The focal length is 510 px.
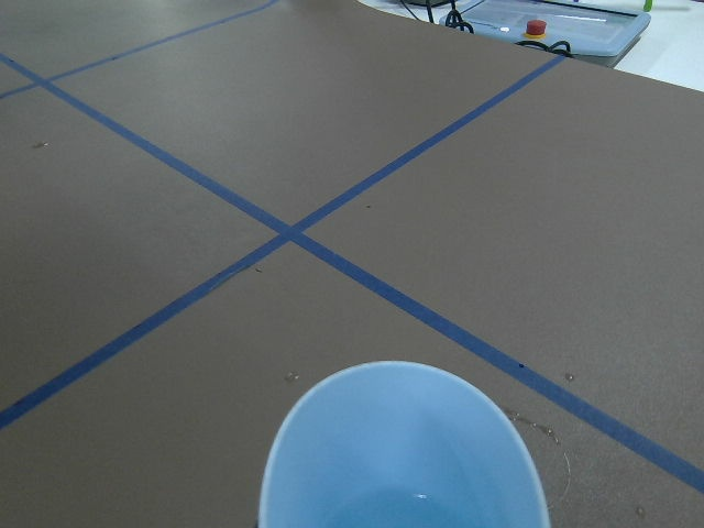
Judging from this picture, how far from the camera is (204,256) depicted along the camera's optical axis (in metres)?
0.333

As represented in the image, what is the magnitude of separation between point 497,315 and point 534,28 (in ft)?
2.128

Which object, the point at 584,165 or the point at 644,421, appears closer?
the point at 644,421

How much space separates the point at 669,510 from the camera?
20.9 cm

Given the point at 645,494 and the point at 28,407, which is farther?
the point at 28,407

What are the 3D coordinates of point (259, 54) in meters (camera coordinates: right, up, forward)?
(-0.107, 0.238, 0.582)

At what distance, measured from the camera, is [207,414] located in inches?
9.78

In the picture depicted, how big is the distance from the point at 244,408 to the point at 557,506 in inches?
5.78

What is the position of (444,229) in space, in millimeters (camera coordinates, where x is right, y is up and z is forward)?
(63, 22, 345)

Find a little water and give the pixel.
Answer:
[425, 502]

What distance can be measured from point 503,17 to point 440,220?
2.184ft

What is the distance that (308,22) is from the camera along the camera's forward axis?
0.657 meters

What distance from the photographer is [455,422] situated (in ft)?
0.583

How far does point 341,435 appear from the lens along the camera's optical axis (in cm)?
17.8

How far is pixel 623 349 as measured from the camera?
26.8 cm

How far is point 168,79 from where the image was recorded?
1.768 feet

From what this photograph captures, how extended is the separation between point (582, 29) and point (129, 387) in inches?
33.49

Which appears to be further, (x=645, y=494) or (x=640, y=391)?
(x=640, y=391)
